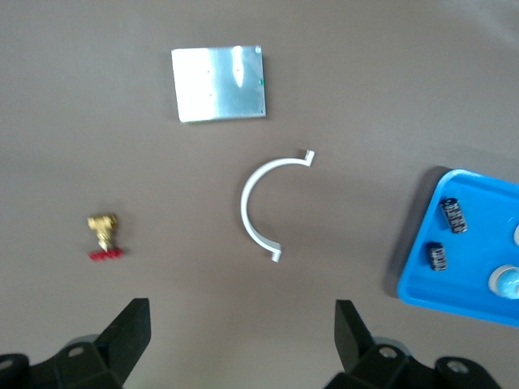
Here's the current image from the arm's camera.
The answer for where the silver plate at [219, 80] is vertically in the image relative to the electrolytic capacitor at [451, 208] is up.
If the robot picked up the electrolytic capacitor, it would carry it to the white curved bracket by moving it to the left in the frame.
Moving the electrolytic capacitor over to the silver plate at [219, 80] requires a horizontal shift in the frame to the left.
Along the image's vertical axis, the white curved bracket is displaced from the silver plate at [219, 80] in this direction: down.
